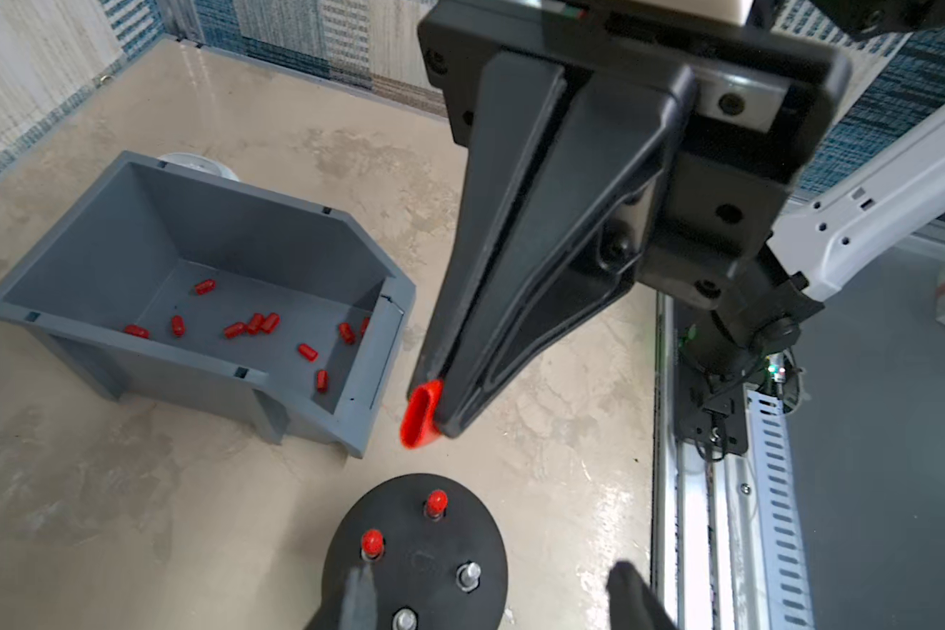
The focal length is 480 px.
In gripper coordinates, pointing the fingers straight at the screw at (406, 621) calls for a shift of 5 cm left and 17 cm down.
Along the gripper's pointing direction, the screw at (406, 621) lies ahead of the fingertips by 10 cm.
